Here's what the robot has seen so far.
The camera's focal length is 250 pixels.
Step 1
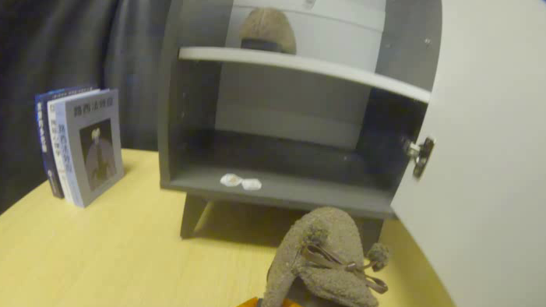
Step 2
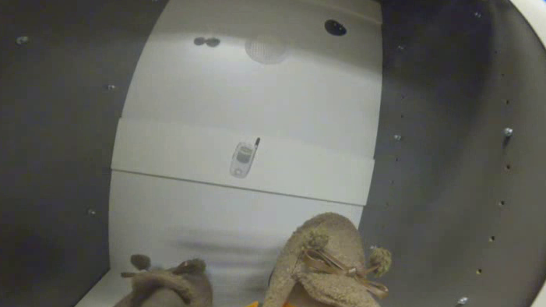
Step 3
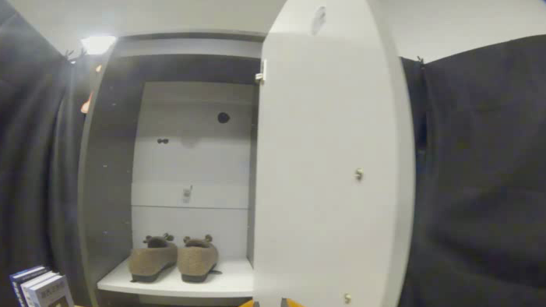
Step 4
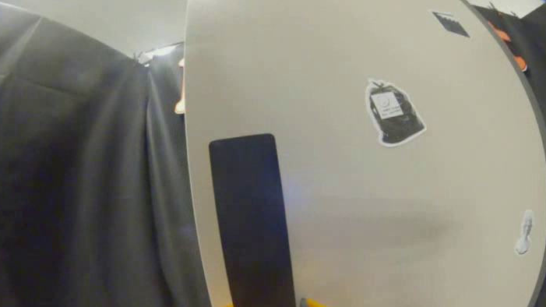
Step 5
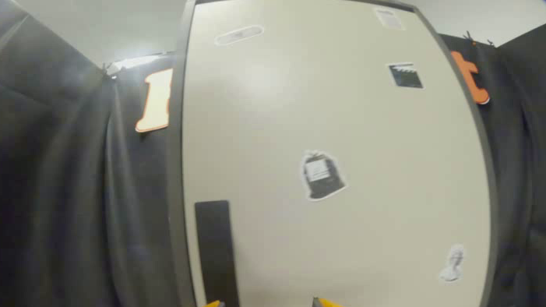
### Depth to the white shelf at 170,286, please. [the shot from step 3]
39.7 centimetres

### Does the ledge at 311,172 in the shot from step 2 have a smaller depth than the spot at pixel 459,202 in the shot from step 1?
Nope

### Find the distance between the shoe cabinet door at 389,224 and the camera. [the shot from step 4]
15.1 centimetres

